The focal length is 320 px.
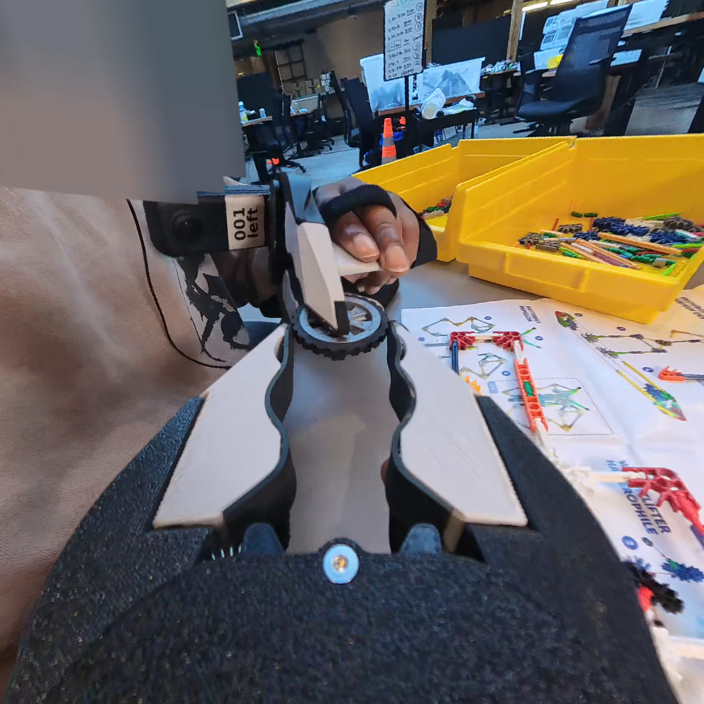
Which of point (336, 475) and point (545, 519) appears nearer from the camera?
point (545, 519)

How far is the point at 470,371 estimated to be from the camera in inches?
11.18

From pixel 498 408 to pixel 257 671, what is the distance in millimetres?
77

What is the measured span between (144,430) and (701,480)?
0.335 metres

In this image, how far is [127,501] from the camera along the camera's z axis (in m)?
0.063

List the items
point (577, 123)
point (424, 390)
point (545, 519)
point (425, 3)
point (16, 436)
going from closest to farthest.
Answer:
point (545, 519) → point (424, 390) → point (16, 436) → point (425, 3) → point (577, 123)

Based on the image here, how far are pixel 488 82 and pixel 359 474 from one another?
21.749 feet

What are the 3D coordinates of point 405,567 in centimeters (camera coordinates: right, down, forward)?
(0.9, 3.5, 5.0)

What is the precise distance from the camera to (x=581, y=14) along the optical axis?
11.795 ft

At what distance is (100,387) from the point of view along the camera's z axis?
18.0 centimetres

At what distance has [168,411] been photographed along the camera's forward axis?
213mm

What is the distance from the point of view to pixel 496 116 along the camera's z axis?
5.029 meters

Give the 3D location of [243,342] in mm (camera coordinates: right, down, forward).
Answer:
(-109, -8, 313)

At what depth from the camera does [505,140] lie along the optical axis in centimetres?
57.1

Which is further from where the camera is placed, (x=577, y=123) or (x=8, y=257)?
(x=577, y=123)

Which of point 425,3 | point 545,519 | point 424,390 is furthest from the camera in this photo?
point 425,3

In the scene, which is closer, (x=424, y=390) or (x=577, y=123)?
(x=424, y=390)

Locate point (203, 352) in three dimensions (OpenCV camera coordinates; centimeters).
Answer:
(-12.5, 0.2, 26.5)

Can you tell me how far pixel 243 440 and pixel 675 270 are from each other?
0.478 meters

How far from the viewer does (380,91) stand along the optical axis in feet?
8.057

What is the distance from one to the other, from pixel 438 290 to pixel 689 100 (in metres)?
5.962

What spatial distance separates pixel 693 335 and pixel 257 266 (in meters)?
0.422

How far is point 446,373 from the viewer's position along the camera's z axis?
0.103 m
